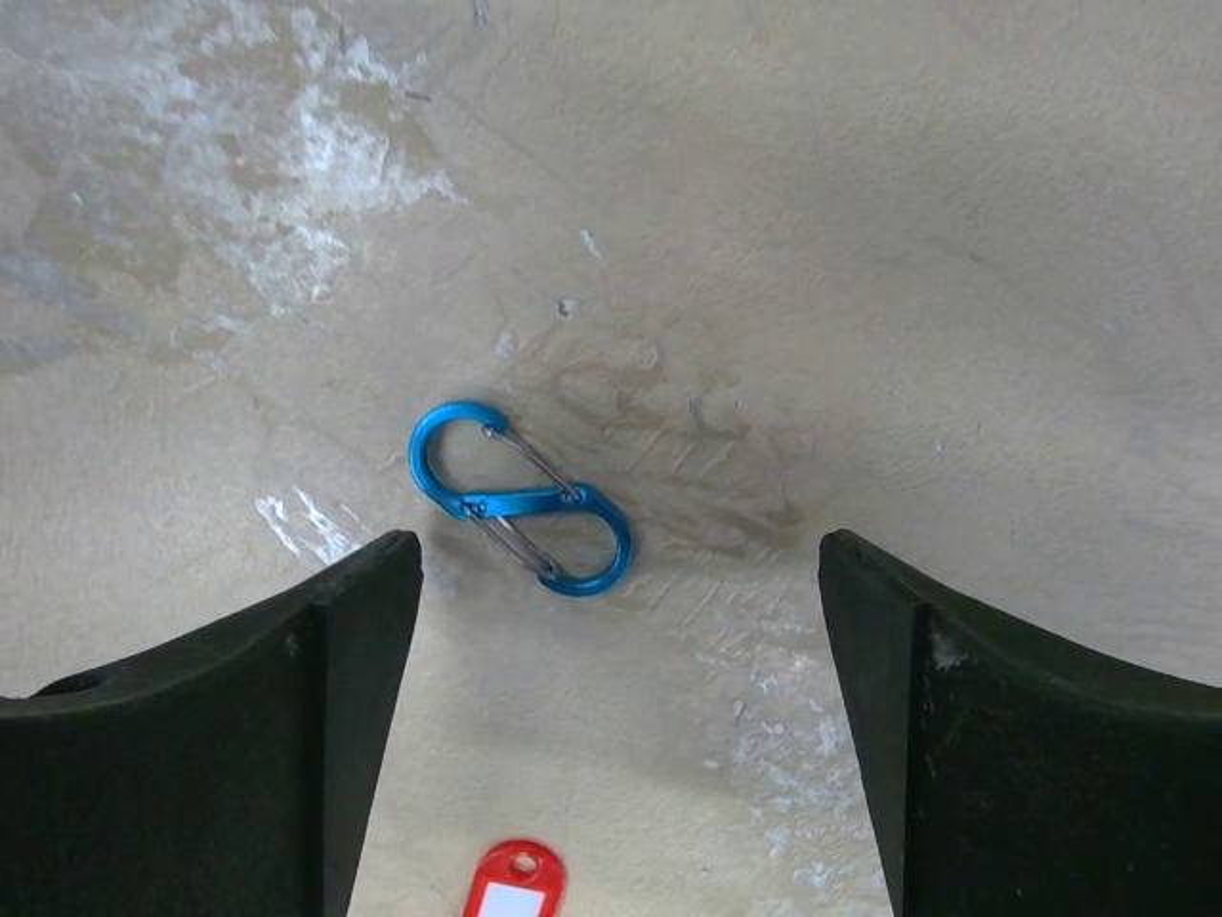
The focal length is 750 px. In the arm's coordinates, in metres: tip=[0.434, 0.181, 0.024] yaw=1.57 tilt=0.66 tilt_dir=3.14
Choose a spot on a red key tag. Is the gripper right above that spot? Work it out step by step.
Red key tag: pixel (520, 874)
Where the gripper would land: (618, 536)
Error right in the picture ≈ -0.025 m
Error up in the picture ≈ -0.090 m
Picture right, in the arm's axes = (cos(yaw), sin(yaw)) = (cos(1.57), sin(1.57)) = (0.001, 1.000)
Picture up, in the arm's axes = (-sin(yaw), cos(yaw)) = (-1.000, 0.001)
Move = error right · picture right + error up · picture up = -0.025 · (0.001, 1.000) + (-0.090) · (-1.000, 0.001) = (0.090, -0.025) m
Goal = tip + move = (0.434, 0.181) + (0.090, -0.025) = (0.524, 0.156) m
Length of the move = √(0.090² + (-0.025)²) = 0.093 m
Lined up (within 0.02 m)? 0.093 ≥ 0.02, so no
